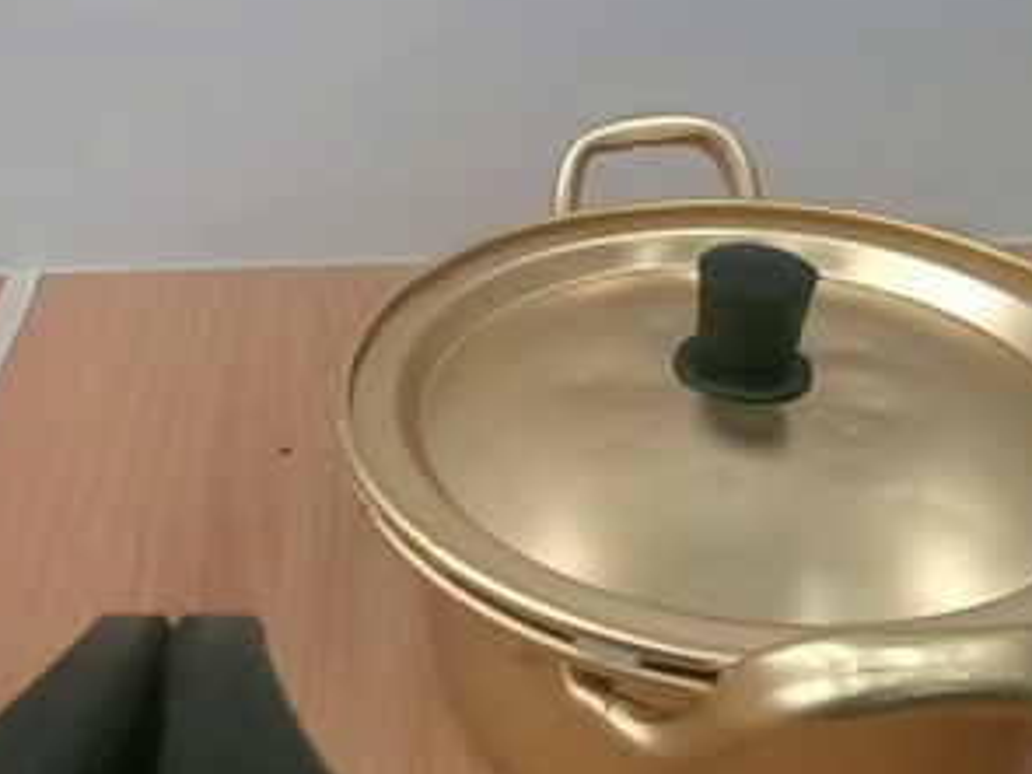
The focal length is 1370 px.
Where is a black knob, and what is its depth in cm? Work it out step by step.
Location: (750, 320)
Endpoints: (738, 404), (754, 244)
Span in pixels = sqrt((754 - 738)^2 + (404 - 244)^2) = 161 px
Real span: about 3.2 cm
Depth = focal length * real span / span in pixels = 1370 * 3.2 / 161 = 27.2 cm
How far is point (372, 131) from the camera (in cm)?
47.4
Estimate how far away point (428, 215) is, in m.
0.490
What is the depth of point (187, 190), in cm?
49.0
